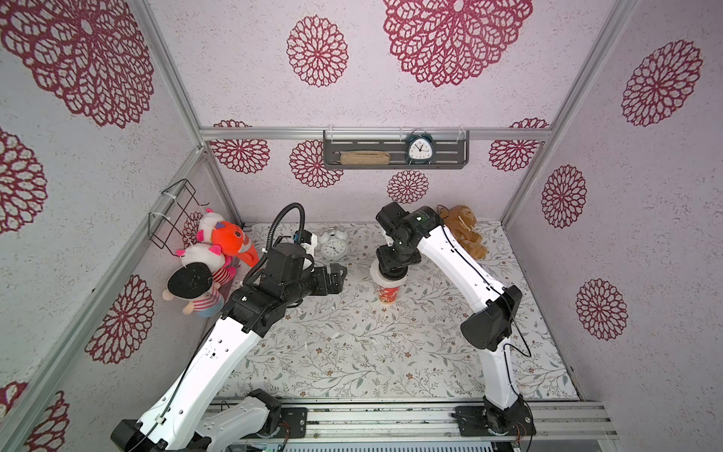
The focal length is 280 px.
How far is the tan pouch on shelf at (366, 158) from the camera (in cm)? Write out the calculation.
Real size ≈ 16.3 cm
Opposite edges: (340, 158), (391, 158)
Size in pixels = 391 - 340 = 51 px
Depth = focal length × real size / size in pixels = 280 × 16.3 / 51 = 89.5 cm
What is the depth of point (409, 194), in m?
1.183
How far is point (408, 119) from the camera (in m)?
0.932
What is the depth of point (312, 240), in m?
0.636
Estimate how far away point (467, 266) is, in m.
0.544
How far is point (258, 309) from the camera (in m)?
0.459
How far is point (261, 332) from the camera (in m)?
0.475
